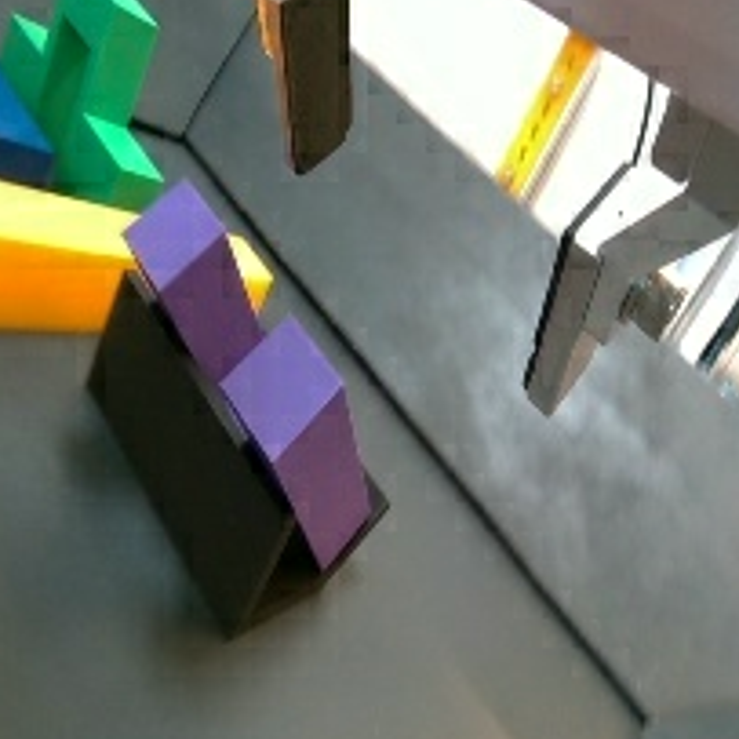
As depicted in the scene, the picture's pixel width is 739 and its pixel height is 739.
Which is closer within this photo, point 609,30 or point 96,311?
point 609,30

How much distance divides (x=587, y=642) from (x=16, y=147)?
0.41 metres

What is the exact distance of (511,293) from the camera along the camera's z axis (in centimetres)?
48.6

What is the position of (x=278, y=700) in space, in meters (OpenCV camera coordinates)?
(-0.034, 0.094, 0.216)

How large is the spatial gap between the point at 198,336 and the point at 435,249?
0.31 meters

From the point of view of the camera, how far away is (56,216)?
0.27 metres

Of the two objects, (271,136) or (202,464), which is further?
(271,136)

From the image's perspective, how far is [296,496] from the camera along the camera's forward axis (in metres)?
0.20

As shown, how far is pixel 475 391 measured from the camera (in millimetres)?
449

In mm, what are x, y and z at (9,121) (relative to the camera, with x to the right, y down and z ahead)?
(-204, -105, 324)

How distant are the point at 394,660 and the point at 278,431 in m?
0.13

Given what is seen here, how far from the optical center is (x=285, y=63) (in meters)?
0.14

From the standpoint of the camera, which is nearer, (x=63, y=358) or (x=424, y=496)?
(x=63, y=358)

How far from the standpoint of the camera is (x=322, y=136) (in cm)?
15.7

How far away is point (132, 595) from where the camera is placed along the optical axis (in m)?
0.21

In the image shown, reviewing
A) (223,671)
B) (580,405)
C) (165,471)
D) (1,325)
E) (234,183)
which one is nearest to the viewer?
(223,671)

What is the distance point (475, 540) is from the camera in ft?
1.28

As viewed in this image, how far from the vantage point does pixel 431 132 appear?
0.56 metres

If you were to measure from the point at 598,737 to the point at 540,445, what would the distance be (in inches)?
6.20

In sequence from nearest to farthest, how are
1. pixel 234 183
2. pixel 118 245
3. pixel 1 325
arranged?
1. pixel 1 325
2. pixel 118 245
3. pixel 234 183

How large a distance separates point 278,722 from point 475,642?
0.14 meters

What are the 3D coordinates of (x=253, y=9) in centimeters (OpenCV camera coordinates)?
(-13.4, -31.3, 65.6)

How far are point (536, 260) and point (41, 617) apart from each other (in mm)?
425
